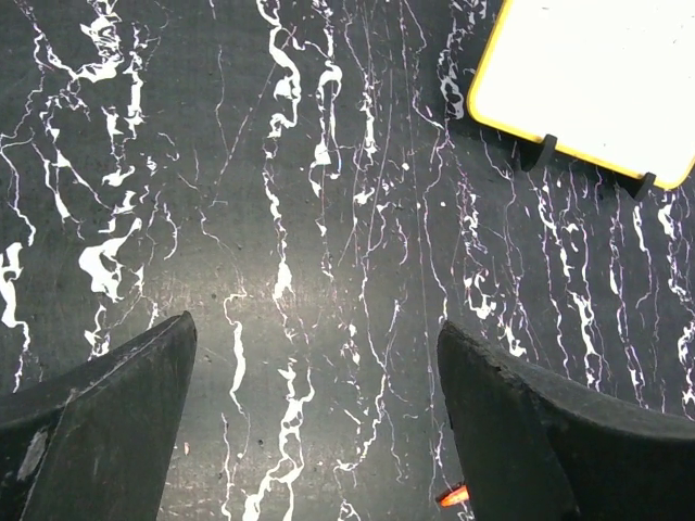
**Which one is closer up, the surface at (169,119) or the surface at (635,46)?**
The surface at (169,119)

**How far apart, point to point, are the surface at (581,432) and the surface at (635,46)? Round it.**
Approximately 50 centimetres

**What's the depth to the surface at (581,432)? Round it.**
Approximately 7 centimetres

**is the surface at (65,458) more distant from the lens than the surface at (403,266)
(yes/no)**
No

**What's the spatial distance between the surface at (169,119) and the surface at (343,308)? Round it.**
Approximately 19 centimetres

**How far back from the lens is the surface at (343,308)? Round it.**
Approximately 37 centimetres

**Give me the depth of the surface at (228,98). Round it.**
Approximately 36 centimetres

